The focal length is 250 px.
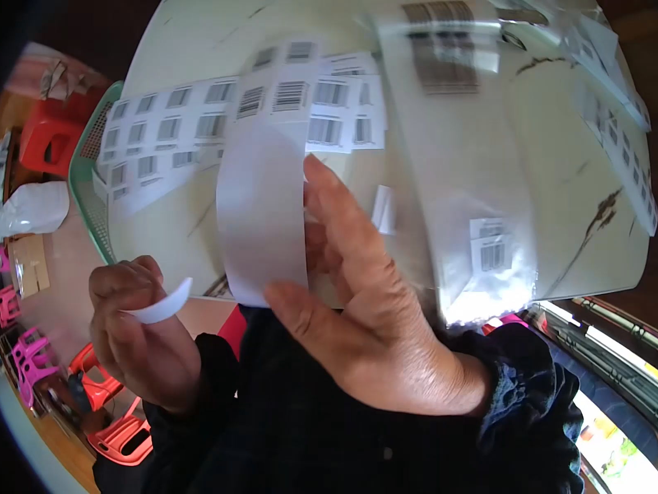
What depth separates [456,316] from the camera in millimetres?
170

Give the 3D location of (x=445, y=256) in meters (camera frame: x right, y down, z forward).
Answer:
(0.082, 0.006, 0.166)

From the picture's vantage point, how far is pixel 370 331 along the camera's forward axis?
11.0 cm

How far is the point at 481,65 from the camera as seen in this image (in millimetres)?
139

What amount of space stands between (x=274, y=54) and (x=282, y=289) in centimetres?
17.3

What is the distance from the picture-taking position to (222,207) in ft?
0.517

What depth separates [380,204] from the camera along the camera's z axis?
0.179m

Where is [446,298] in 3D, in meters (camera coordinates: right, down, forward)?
(0.085, 0.037, 0.167)

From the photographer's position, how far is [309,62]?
0.486ft

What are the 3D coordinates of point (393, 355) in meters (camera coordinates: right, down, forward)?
(0.027, 0.048, 0.102)

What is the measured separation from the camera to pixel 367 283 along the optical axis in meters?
0.111

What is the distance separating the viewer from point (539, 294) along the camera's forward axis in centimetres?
18.2

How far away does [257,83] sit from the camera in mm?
153

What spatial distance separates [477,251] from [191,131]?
0.797 feet

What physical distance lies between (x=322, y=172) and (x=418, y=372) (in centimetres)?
11.4

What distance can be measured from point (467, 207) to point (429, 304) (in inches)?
3.26

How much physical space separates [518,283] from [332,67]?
23.8cm
